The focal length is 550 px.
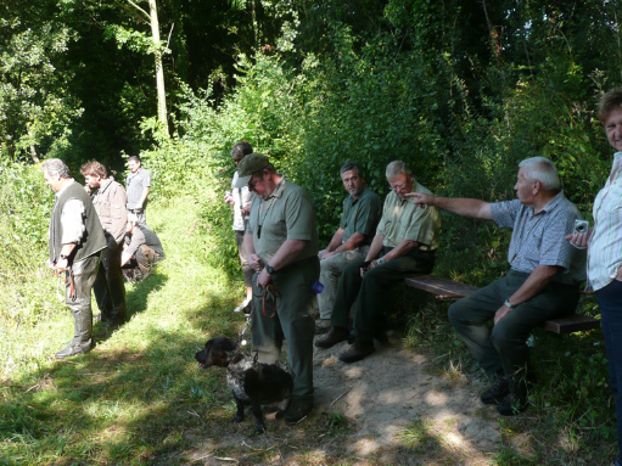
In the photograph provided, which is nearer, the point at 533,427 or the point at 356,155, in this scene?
the point at 533,427

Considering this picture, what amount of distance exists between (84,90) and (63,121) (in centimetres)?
283

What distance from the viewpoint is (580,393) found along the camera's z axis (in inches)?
138

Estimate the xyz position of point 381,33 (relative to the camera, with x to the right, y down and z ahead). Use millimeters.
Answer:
(1476, -4182, 11511)

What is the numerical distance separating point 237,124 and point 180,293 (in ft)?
10.8

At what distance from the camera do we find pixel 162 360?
540 cm

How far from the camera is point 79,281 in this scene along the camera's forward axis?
5699mm

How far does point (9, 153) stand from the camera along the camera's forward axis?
20.1 metres

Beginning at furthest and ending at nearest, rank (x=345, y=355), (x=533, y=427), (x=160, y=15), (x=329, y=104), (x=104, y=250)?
(x=160, y=15) > (x=329, y=104) > (x=104, y=250) > (x=345, y=355) > (x=533, y=427)

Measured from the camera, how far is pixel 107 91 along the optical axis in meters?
24.1

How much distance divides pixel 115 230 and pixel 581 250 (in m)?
5.17

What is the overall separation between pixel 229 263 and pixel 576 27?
244 inches

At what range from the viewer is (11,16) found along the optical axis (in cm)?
2038

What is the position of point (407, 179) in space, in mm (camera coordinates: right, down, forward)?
(853, -477, 4909)

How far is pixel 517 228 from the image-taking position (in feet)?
12.5

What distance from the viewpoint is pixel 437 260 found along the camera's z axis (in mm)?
5879

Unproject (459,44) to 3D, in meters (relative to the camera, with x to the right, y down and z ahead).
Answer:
(2.74, -3.49, 10.17)

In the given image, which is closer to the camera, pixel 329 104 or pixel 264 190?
pixel 264 190

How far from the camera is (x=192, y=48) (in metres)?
24.4

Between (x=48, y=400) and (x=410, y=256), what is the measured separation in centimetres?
333

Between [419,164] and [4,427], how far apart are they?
4.78 metres

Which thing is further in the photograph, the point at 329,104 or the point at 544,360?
the point at 329,104

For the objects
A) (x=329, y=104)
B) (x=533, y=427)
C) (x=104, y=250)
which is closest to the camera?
(x=533, y=427)
